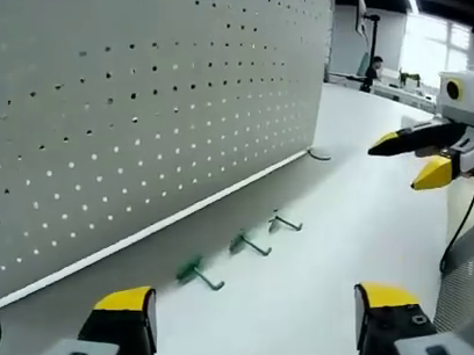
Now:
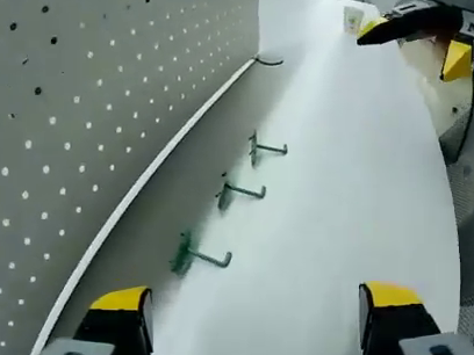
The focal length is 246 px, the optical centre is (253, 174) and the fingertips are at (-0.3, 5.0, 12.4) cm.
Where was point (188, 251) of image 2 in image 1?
[194, 269]
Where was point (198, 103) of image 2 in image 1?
[238, 177]
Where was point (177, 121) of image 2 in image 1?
[212, 186]
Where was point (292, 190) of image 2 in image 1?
[296, 257]
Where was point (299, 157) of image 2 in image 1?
[310, 235]
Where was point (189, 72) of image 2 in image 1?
[243, 147]
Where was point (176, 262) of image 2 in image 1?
[182, 273]
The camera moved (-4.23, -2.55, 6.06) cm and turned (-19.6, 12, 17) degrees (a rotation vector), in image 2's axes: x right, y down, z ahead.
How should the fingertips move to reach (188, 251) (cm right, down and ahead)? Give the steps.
Same point in image 1: (194, 269)
Lens distortion: too large to triangulate
Depth ≈ 20.0 cm
Right of the camera ≈ -5.6 cm
Down from the camera ≈ 6.6 cm
Offset = (right, down, depth) − fingertips = (-5.6, 6.6, 20.0) − (-0.3, 5.0, 12.4) = (-5.3, 1.6, 7.6) cm
Between the fingers? no
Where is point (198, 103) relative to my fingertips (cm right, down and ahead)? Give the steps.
Same point in image 1: (238, 177)
Lens distortion: too large to triangulate
Depth ≈ 32.1 cm
Right of the camera ≈ -7.6 cm
Down from the camera ≈ -9.7 cm
Offset = (right, down, depth) − fingertips = (-7.6, -9.7, 32.1) − (-0.3, 5.0, 12.4) = (-7.3, -14.7, 19.7) cm
Between the fingers? no
